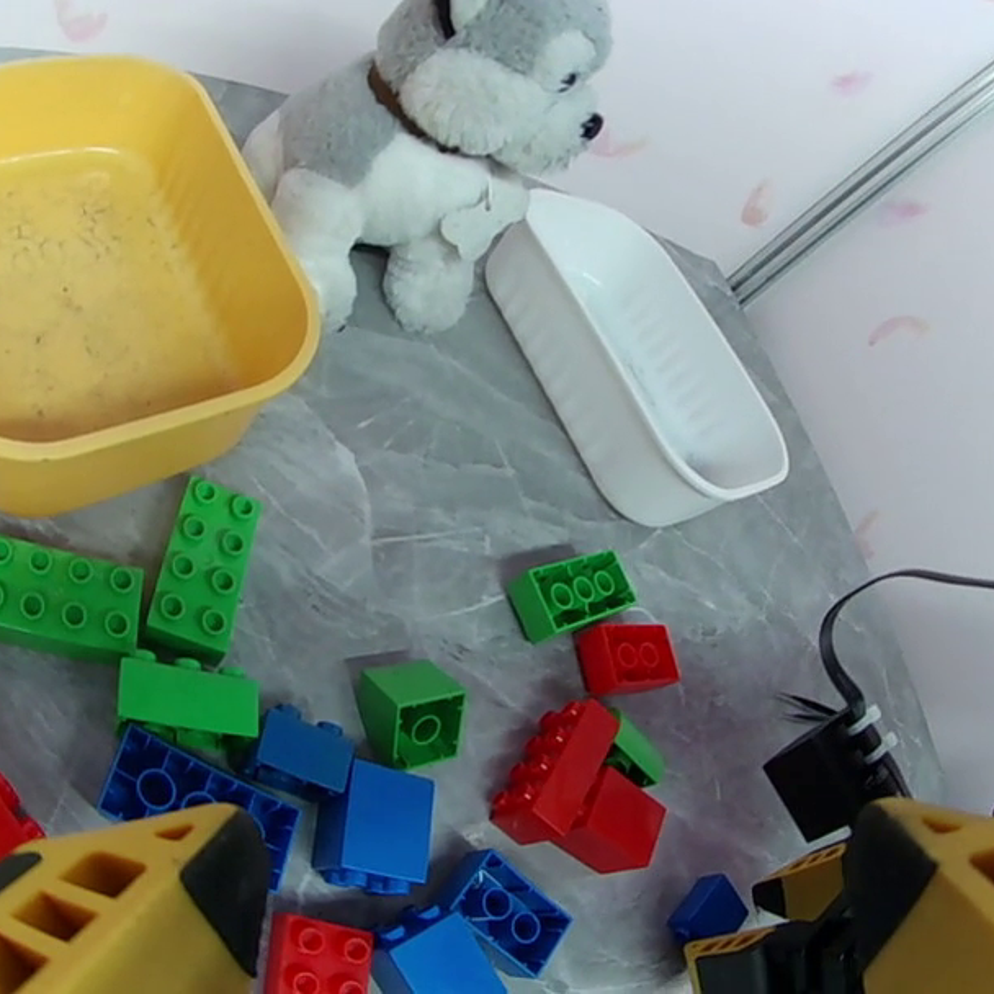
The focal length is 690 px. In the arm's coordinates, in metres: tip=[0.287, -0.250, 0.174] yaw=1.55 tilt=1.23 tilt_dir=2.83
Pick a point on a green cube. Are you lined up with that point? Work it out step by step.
Green cube: pixel (409, 702)
Spot straight below the gripper: (268, 882)
Offset right in the image ≈ 0.035 m
Offset up in the image ≈ 0.073 m
Image right, in the arm's axes = (cos(yaw), sin(yaw)) = (cos(1.55), sin(1.55)) = (0.021, 1.000)
Image up, in the arm's axes = (-sin(yaw), cos(yaw)) = (-1.000, 0.021)
Move = offset right · image right + offset up · image up = 0.035 · (0.021, 1.000) + 0.073 · (-1.000, 0.021) = (-0.072, 0.037) m
Goal = tip + move = (0.287, -0.250) + (-0.072, 0.037) = (0.215, -0.213) m
Distance to move = √((-0.072)² + 0.037²) = 0.081 m
Lined up (within 0.02 m)? 0.081 ≥ 0.02, so no
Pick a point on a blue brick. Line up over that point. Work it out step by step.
Blue brick: pixel (519, 922)
Spot straight below the gripper: (268, 882)
Offset right in the image ≈ 0.097 m
Offset up in the image ≈ -0.003 m
Image right, in the arm's axes = (cos(yaw), sin(yaw)) = (cos(1.55), sin(1.55)) = (0.021, 1.000)
Image up, in the arm's axes = (-sin(yaw), cos(yaw)) = (-1.000, 0.021)
Move = offset right · image right + offset up · image up = 0.097 · (0.021, 1.000) + (-0.003) · (-1.000, 0.021) = (0.005, 0.097) m
Goal = tip + move = (0.287, -0.250) + (0.005, 0.097) = (0.292, -0.153) m
Distance to move = √(0.005² + 0.097²) = 0.097 m
Lined up to begin with (within 0.02 m)? 0.097 ≥ 0.02, so no
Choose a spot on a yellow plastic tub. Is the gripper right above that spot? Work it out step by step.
Yellow plastic tub: pixel (120, 298)
Spot straight below the gripper: (268, 882)
Offset right in the image ≈ -0.135 m
Offset up in the image ≈ 0.218 m
Image right, in the arm's axes = (cos(yaw), sin(yaw)) = (cos(1.55), sin(1.55)) = (0.021, 1.000)
Image up, in the arm's axes = (-sin(yaw), cos(yaw)) = (-1.000, 0.021)
Move = offset right · image right + offset up · image up = -0.135 · (0.021, 1.000) + 0.218 · (-1.000, 0.021) = (-0.221, -0.130) m
Goal = tip + move = (0.287, -0.250) + (-0.221, -0.130) = (0.066, -0.380) m
Distance to move = √((-0.221)² + (-0.130)²) = 0.256 m
Lined up (within 0.02 m)? 0.256 ≥ 0.02, so no
